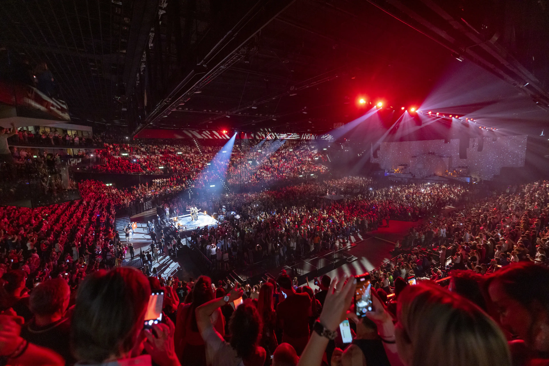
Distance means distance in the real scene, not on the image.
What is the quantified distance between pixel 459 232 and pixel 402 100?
6709mm

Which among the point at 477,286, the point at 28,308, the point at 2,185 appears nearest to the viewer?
the point at 477,286

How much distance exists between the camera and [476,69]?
5348 millimetres

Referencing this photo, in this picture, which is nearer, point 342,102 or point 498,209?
point 342,102

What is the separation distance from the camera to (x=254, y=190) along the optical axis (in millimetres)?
23422

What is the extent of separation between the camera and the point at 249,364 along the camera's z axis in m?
1.63

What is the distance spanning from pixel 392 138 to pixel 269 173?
574 inches

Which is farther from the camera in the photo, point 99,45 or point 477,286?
point 99,45

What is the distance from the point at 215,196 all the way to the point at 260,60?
16.7 metres

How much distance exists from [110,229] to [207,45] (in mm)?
11705

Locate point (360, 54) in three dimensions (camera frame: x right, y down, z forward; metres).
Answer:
(1.77, -2.64, 4.72)

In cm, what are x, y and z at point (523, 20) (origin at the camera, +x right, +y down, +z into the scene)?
(398, -261, 368)

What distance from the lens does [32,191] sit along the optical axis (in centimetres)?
702

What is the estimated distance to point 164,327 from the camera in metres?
1.21

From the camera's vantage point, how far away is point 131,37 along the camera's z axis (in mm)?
3891

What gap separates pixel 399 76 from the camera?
567cm

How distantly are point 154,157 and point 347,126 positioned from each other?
1801 cm

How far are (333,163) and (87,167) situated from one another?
97.3 feet

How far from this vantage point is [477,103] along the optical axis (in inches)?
344

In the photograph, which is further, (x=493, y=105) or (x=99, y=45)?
(x=493, y=105)

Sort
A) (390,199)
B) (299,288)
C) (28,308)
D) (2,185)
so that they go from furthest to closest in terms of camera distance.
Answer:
(390,199) > (2,185) > (299,288) > (28,308)

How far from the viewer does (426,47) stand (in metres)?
4.53

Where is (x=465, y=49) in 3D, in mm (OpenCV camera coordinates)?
(2678, -1875, 3229)
